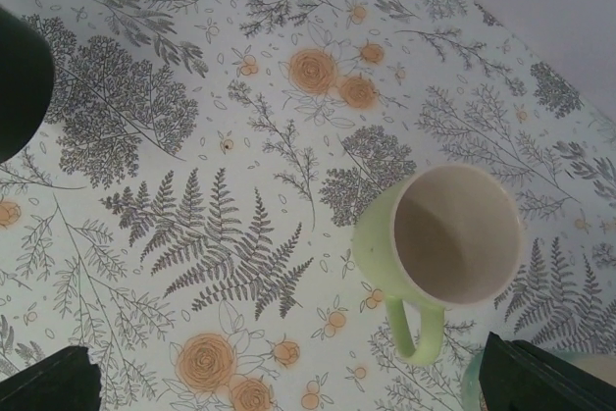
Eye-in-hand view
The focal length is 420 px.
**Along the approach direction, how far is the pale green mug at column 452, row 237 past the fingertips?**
Roughly 19.1 centimetres.

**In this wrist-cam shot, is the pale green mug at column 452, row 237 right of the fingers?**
Yep.

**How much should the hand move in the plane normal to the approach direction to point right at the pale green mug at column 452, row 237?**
10.6 centimetres right, 6.7 centimetres down.

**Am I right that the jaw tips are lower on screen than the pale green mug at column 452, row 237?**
Yep.

